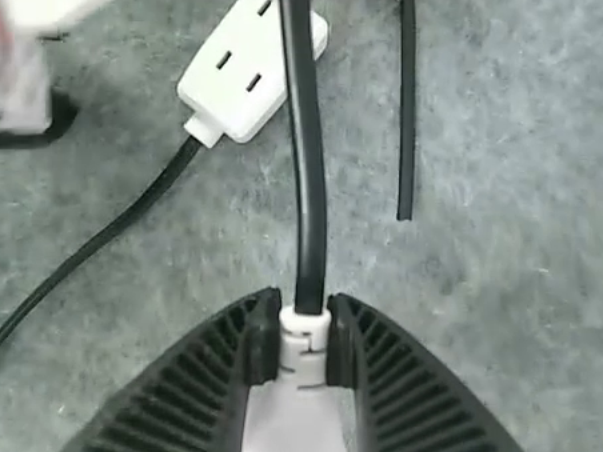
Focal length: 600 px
Of the outlet socket at (252, 68) and the grey carpet at (575, 228), the camera is farther from the grey carpet.
In this image, the depth of the white plug at (292, 428) is roughly 12.4 centimeters.
Seen from the camera, the spot at pixel (167, 4) lies at a depth of 21.5 centimeters.
Relative to the camera, the spot at pixel (90, 36) is deeper than the spot at pixel (80, 443) by 12.7 centimeters.
The spot at pixel (486, 10) appears at a camera distance of 22.1 centimeters.
